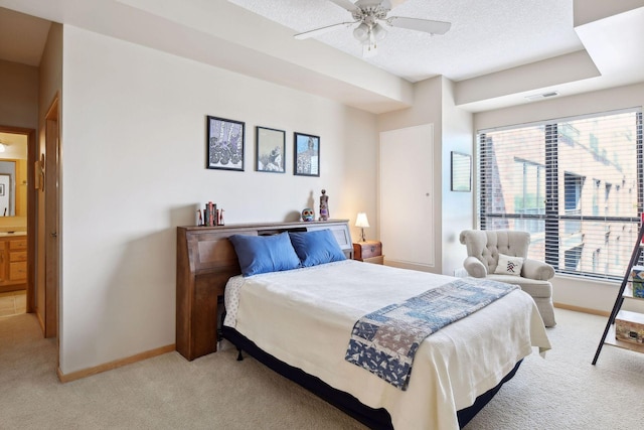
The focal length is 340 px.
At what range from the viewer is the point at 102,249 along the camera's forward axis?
269 cm

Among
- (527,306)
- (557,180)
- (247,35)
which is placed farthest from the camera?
(557,180)

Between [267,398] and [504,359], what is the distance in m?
1.52

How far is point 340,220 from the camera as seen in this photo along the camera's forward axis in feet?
13.8

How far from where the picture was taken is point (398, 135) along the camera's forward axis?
4801 millimetres

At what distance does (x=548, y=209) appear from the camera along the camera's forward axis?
176 inches

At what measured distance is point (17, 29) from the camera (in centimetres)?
302

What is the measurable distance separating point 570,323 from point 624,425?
190 cm

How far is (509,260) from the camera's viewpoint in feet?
13.1

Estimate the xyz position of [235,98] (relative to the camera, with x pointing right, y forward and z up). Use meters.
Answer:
(-0.87, 3.44, 1.18)

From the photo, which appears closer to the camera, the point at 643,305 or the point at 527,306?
the point at 527,306

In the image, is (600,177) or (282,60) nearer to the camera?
(282,60)

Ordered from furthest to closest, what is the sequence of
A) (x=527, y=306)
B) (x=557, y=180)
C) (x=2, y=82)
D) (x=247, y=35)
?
(x=557, y=180)
(x=2, y=82)
(x=247, y=35)
(x=527, y=306)

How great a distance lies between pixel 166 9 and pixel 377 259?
11.4 ft

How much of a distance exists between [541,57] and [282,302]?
3.93 metres

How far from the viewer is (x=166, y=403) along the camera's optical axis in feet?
7.38

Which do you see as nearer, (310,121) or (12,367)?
(12,367)

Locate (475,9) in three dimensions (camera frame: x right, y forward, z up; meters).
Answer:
(1.29, 2.87, 1.73)

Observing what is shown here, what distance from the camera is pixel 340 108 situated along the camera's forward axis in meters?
4.54

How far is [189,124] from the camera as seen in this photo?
3.14 meters

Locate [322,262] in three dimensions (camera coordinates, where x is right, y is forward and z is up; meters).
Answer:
(0.01, 3.40, -0.47)

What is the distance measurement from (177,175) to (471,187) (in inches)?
157

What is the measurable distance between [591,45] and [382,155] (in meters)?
2.58
